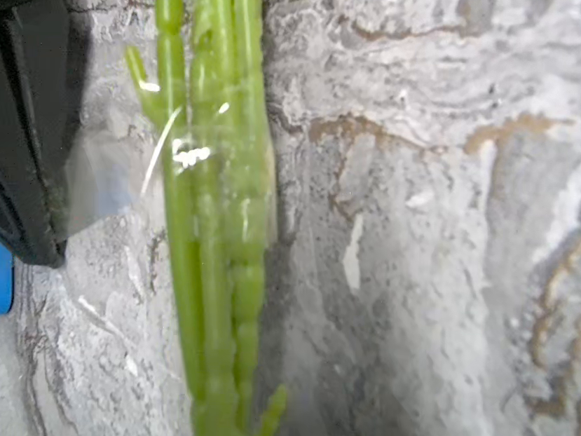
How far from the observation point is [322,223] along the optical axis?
10.3cm

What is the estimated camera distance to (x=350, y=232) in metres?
0.10

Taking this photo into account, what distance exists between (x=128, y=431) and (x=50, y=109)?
93mm

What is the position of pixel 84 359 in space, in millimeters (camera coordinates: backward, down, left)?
(-152, 43, 68)

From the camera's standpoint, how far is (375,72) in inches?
3.70

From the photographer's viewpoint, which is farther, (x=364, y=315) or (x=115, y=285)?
(x=115, y=285)

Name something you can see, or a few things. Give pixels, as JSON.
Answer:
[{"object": "clear tape strip", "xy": [103, 178]}]

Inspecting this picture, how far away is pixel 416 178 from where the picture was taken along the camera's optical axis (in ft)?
0.30

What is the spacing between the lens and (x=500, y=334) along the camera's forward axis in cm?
8.8

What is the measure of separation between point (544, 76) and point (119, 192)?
108 millimetres

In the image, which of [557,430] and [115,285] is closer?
[557,430]

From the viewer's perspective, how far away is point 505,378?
89mm

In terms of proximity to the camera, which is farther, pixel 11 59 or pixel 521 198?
pixel 11 59

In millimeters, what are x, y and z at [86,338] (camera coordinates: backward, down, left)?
(-150, 36, 67)

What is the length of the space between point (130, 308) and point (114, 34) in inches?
3.01

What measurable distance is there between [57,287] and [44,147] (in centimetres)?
4.9

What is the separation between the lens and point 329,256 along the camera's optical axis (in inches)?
4.05

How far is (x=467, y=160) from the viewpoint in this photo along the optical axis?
0.09m
